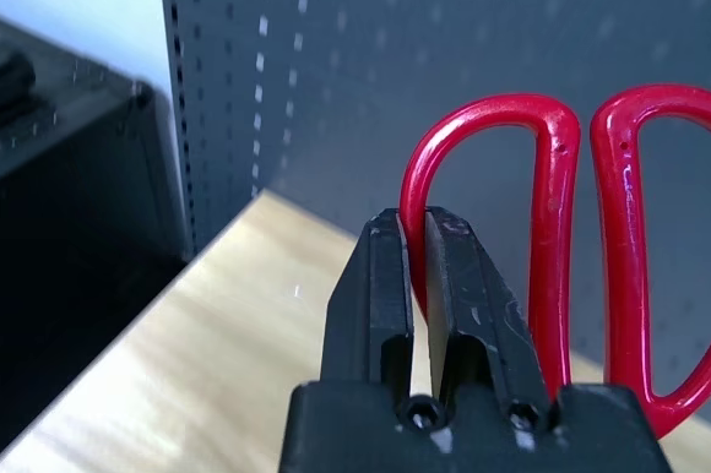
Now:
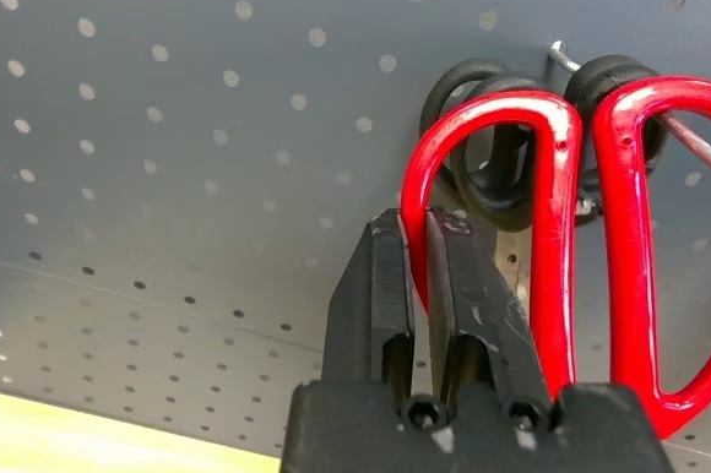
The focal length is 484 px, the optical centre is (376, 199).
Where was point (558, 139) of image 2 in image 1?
moved
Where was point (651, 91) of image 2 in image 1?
moved
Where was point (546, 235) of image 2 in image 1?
moved
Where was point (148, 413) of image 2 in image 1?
hidden
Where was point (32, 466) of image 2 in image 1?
[327, 267]
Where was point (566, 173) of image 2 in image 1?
moved
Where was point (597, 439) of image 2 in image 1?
on the gripper
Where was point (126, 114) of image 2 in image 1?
out of view
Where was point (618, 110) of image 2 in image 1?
moved
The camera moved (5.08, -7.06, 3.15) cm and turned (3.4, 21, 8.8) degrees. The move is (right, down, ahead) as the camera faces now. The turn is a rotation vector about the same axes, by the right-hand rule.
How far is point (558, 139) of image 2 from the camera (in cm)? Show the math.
In image 1: it moved, so can't triangulate
Depth by eye: about 10.5 cm
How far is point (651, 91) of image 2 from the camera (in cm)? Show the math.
In image 1: it moved, so can't triangulate
Depth by eye: about 9.9 cm
